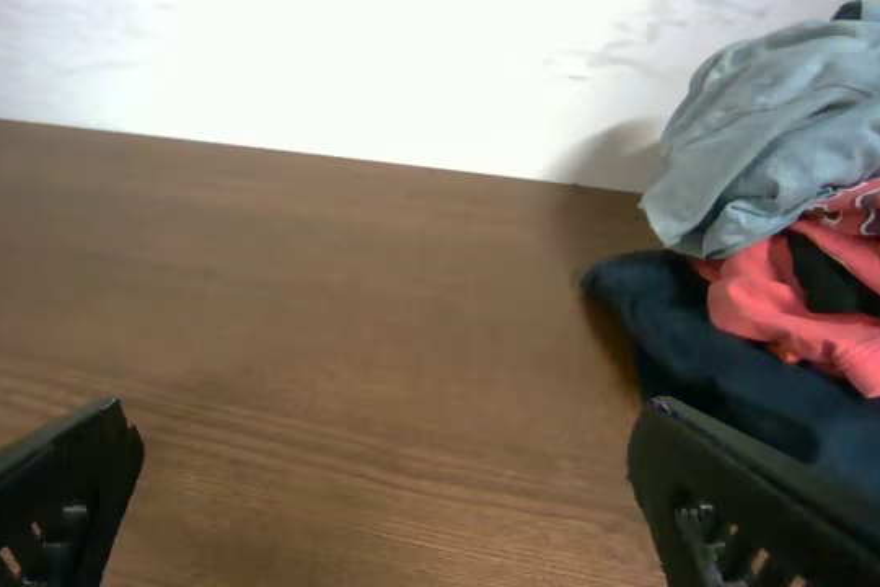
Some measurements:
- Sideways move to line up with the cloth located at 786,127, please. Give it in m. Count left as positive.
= -0.228
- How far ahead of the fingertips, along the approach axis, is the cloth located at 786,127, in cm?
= 23.8
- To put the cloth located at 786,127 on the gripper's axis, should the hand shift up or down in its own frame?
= up
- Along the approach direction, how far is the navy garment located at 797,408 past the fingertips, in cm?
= 13.7
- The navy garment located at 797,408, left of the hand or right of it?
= right
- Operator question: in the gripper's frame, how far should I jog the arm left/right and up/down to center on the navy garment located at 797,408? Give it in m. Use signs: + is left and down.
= (-0.201, 0.086)
